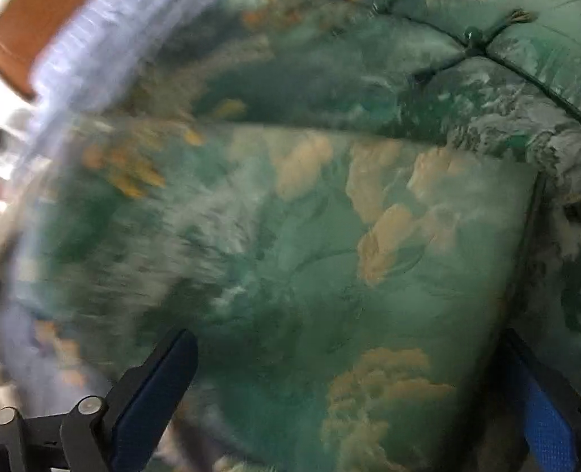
From where the picture was taken, the surface at (313, 390) is about 10 cm away.
The depth of the surface at (505, 98) minus the depth of the surface at (387, 411) comes out to 2 cm.
For the surface at (200, 20) versus the surface at (416, 400), closer to the camera is the surface at (416, 400).
Straight-line distance, the surface at (200, 20) to the surface at (313, 390): 36 cm.
The segment joining the surface at (416, 400) and the surface at (318, 428) has a length of 3 cm.
The depth of the surface at (296, 449) is 10 cm.
